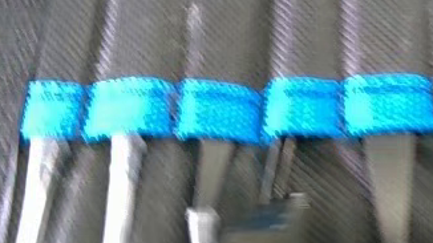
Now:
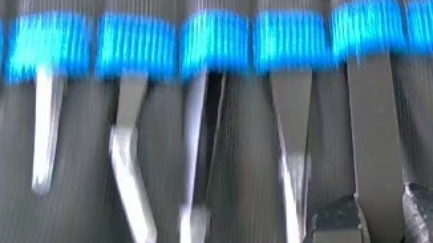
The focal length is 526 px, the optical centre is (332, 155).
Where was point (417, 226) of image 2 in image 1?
on the gripper
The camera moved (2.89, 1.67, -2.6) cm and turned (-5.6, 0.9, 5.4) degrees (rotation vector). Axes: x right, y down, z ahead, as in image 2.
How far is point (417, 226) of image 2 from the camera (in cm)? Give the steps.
Match in image 1: it moves with the camera, so can't triangulate
Depth ~ 7.8 cm
